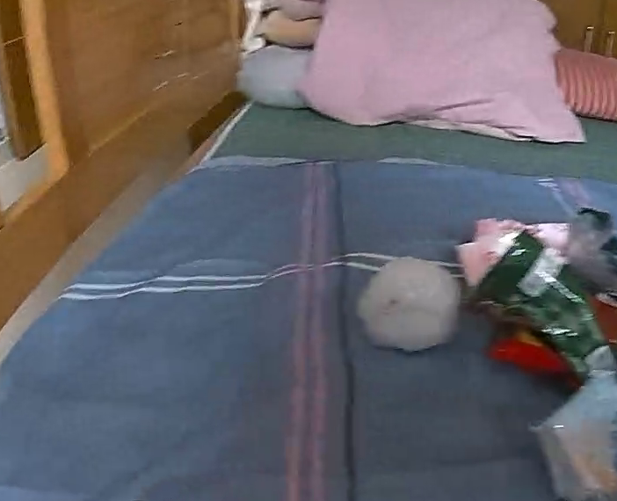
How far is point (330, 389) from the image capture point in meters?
0.362

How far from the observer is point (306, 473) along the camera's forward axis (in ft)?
0.987

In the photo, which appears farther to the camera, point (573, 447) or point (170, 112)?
point (170, 112)

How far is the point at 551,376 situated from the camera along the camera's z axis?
1.203 feet

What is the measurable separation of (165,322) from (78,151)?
0.684 ft

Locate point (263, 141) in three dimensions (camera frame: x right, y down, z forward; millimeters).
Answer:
(-71, -173, 836)

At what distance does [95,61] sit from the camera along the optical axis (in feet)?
1.708

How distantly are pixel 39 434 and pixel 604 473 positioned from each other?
0.368m

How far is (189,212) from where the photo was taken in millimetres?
617

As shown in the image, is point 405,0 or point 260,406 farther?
point 405,0

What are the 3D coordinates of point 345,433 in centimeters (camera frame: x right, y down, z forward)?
(2.3, 11.5, 32.8)

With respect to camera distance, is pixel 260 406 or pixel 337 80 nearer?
pixel 260 406

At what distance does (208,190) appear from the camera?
669mm

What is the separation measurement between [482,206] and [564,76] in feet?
2.000

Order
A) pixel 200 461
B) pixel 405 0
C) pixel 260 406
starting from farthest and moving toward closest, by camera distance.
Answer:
pixel 405 0 > pixel 260 406 > pixel 200 461

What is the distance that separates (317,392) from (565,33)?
1.366 m

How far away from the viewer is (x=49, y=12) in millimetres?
422

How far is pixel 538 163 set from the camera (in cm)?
77.1

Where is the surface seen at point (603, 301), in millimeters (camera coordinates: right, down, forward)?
(258, 36, 425)

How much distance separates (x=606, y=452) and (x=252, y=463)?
0.215 metres

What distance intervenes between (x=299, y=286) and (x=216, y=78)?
576 millimetres

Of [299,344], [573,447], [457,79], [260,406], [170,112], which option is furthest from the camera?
[457,79]

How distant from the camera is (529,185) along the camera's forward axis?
68.9cm
